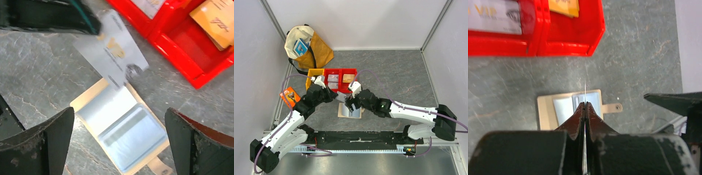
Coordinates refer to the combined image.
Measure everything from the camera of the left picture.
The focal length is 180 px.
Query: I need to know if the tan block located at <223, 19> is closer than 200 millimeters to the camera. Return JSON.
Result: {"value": false}
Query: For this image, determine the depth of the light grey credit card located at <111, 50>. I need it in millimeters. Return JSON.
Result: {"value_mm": 190}
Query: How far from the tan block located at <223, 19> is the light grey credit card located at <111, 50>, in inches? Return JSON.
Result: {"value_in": 9.1}
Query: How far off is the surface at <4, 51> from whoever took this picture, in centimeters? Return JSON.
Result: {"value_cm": 35.5}
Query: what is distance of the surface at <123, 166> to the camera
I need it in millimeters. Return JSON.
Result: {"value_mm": 280}
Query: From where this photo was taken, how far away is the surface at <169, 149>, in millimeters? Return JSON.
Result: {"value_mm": 285}
